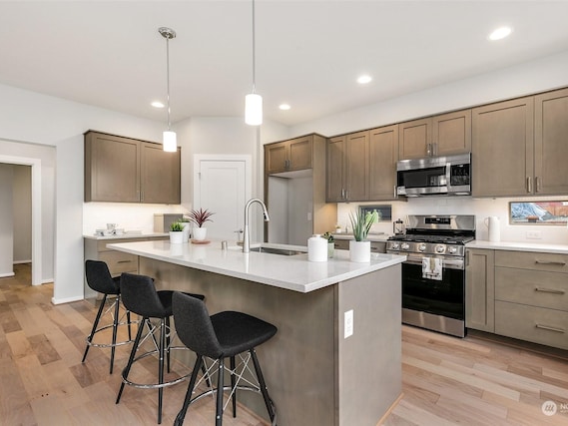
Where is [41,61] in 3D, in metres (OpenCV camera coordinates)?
(-2.48, -1.56, 3.24)

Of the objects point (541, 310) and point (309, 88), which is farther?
point (309, 88)

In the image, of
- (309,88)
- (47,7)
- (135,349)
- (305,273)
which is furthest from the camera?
(309,88)

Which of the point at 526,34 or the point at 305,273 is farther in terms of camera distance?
the point at 526,34

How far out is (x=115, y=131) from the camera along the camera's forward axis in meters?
4.78

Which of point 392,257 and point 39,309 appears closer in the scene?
point 392,257

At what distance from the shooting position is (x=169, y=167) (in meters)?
5.03

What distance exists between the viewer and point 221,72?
3393 millimetres

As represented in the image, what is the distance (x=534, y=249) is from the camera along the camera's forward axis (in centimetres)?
253

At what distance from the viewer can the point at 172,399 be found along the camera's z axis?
80.5 inches

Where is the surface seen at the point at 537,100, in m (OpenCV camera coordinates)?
(2.35, -1.05, 2.74)

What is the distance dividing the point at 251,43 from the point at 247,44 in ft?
0.13

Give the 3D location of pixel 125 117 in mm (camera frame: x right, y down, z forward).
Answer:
(-2461, -1492, 4862)

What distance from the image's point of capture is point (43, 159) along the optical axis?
4.94m

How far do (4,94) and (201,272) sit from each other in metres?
3.70

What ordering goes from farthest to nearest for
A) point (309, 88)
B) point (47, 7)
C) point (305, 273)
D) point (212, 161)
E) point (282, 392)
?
point (212, 161), point (309, 88), point (47, 7), point (282, 392), point (305, 273)

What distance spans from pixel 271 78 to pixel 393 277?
8.71ft

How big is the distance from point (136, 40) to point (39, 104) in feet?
7.43

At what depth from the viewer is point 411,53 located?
288 cm

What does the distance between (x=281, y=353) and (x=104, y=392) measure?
4.42ft

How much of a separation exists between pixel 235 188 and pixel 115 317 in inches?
109

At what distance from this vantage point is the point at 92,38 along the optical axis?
9.11 ft

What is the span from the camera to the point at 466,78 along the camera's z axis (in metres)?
3.38
